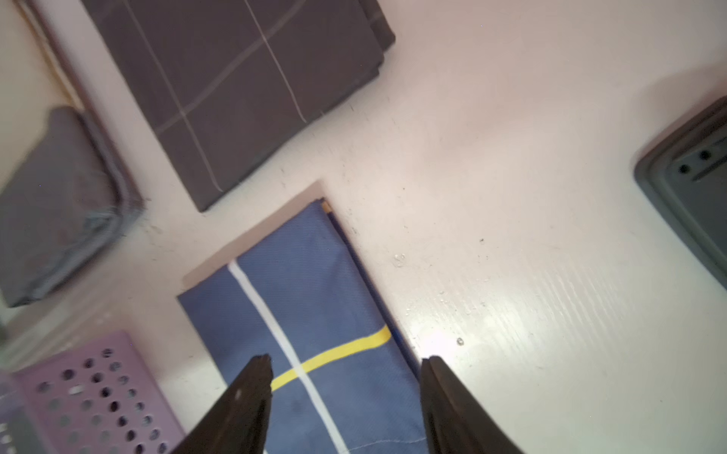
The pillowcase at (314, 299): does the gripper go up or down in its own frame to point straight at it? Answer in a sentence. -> In the end effector's frame, pointing straight at the pillowcase at (314, 299) requires the gripper to move down.
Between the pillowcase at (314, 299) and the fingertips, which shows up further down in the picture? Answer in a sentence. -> In the picture, the fingertips appear further down.
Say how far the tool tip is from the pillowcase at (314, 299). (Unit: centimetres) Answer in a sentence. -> Distance from the claw tips to the pillowcase at (314, 299) is estimated at 12.3 cm.
